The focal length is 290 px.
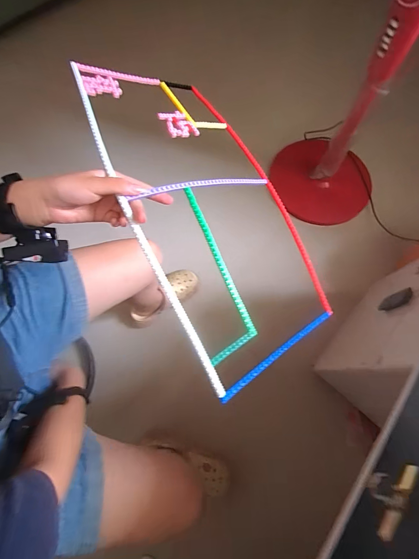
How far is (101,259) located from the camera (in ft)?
1.759

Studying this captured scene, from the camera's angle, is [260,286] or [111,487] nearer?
[111,487]

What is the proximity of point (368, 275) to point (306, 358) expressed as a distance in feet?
1.186

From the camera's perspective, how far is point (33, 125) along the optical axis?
1587mm

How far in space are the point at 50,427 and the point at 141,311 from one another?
0.577 meters

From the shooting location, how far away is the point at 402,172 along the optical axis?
1.638 meters

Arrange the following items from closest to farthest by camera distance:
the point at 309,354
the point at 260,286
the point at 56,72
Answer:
the point at 309,354, the point at 260,286, the point at 56,72

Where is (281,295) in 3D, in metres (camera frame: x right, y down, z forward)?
(0.292, 0.059, 1.171)

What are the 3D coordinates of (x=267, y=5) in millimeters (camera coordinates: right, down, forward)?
(317, -1508, 1454)

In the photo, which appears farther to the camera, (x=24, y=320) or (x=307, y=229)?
(x=307, y=229)

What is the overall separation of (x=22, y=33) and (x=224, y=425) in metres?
1.844

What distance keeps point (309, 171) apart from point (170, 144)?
662mm

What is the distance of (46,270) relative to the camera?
493 mm

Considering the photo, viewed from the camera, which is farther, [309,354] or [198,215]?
[309,354]

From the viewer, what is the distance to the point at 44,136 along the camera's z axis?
164.4 centimetres

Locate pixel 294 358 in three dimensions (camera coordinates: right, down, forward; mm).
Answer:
(309, 281, 1077)

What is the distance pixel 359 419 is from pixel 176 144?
1.264 metres

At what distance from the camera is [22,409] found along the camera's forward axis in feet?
1.535

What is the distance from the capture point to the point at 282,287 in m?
1.174

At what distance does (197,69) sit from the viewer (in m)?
1.911

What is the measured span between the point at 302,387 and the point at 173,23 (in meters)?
1.995

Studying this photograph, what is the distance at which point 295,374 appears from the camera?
1.067 metres

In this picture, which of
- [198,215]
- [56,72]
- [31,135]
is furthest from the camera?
[31,135]
